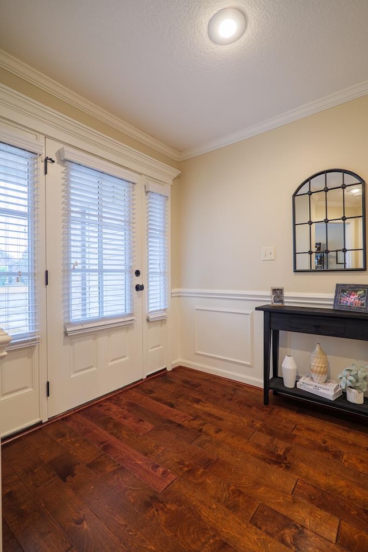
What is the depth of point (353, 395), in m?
1.87
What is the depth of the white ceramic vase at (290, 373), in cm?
215.8
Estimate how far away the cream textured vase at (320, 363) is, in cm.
207.6
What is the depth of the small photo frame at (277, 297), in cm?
238.5
